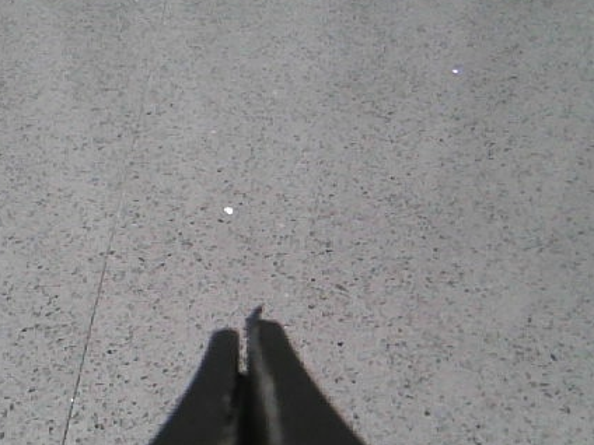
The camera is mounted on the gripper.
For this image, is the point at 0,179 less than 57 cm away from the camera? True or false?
true
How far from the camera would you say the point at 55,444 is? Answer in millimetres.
around 288 mm
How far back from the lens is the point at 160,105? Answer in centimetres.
around 45.8 cm
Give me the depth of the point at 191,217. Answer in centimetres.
around 38.3 cm
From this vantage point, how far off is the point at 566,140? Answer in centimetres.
around 44.2 cm
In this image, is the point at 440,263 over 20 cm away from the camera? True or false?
true
